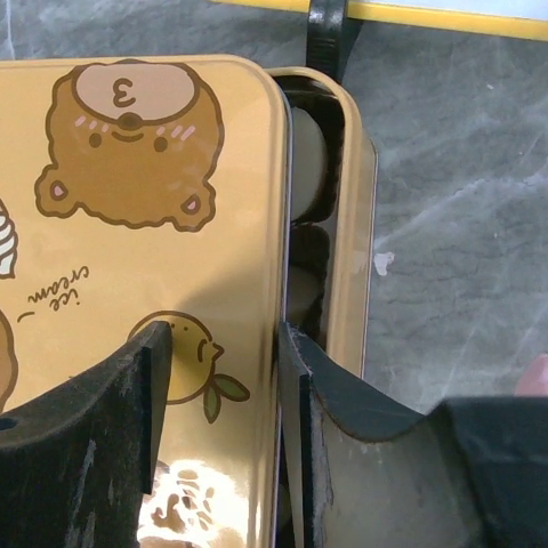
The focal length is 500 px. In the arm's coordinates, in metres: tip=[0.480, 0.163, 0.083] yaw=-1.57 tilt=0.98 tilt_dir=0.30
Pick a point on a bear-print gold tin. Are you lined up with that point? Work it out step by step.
Bear-print gold tin: at (40, 200)
Going straight down, the gripper lands at: (223, 334)
Error right in the image: about -0.057 m
Error up in the image: about 0.042 m
Image right, in the arm's axes = (cos(yaw), sin(yaw)) = (cos(-1.57), sin(-1.57)) = (0.001, -1.000)
Image up, in the arm's axes = (-sin(yaw), cos(yaw)) = (1.000, 0.001)
Move = error right * image right + error up * image up = -0.057 * (0.001, -1.000) + 0.042 * (1.000, 0.001) = (0.042, 0.057) m
Target = tip + move = (0.480, 0.163) + (0.042, 0.057) = (0.522, 0.220) m
Length of the move = sqrt(0.042^2 + 0.057^2) = 0.071 m
Lined up (within 0.02 m)? 0.071 >= 0.02, so no
